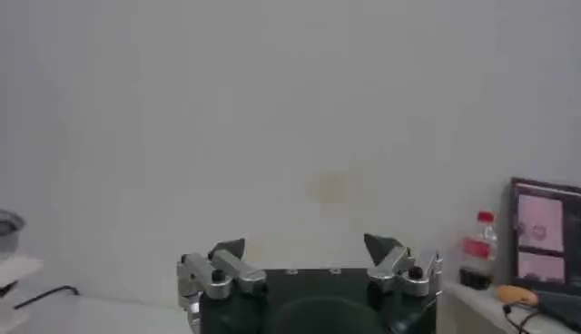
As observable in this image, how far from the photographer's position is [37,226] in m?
0.636

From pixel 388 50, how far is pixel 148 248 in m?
0.672

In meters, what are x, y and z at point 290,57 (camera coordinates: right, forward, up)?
(-0.007, 0.637, 0.244)

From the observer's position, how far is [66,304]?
23.90 inches

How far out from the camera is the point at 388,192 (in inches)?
25.98

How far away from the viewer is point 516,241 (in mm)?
642

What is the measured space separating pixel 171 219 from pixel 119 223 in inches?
4.41

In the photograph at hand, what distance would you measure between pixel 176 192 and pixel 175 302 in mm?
243

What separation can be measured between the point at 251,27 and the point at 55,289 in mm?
687

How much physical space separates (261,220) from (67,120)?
18.35 inches

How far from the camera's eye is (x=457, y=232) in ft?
2.195

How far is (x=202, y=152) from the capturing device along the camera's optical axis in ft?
2.108

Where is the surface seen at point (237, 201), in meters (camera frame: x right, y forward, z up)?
(-0.123, 0.650, -0.061)

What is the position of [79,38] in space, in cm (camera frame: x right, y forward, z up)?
(-45.4, 62.9, 28.4)

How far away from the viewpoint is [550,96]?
2.174 ft

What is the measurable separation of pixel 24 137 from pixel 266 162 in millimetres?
518

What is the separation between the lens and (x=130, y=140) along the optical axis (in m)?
0.638

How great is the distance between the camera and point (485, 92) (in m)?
0.656
